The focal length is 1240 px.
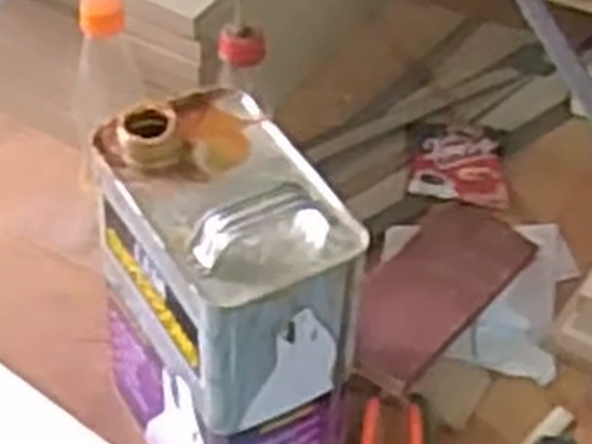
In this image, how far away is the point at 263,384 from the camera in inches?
27.89

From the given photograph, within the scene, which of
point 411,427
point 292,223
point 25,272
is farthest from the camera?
point 25,272

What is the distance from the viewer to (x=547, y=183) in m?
1.061

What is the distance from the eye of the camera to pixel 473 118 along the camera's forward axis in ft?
3.664

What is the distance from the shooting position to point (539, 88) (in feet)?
3.731

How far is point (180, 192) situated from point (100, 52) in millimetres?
252

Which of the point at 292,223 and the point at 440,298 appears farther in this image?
the point at 440,298

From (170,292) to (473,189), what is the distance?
41.4 cm

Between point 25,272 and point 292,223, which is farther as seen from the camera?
point 25,272

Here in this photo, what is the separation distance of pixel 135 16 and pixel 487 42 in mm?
428

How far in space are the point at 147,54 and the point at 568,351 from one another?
0.385 meters

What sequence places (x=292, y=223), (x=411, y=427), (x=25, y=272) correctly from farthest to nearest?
(x=25, y=272)
(x=411, y=427)
(x=292, y=223)

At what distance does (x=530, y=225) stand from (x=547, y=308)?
8.5cm

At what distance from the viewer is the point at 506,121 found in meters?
1.118

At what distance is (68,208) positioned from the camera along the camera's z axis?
100.1cm

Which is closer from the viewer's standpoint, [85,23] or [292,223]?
[292,223]

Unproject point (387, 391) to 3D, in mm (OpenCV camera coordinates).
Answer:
(64, 120, 873)

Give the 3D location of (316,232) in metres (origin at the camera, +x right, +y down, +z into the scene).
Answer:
(0.012, 0.006, 0.704)

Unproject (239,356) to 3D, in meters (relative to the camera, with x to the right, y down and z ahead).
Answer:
(-0.032, 0.075, 0.689)

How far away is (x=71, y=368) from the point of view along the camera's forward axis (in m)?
0.914

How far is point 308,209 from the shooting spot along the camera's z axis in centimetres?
70.9

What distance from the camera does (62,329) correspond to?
3.069ft

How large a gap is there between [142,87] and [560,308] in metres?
0.363
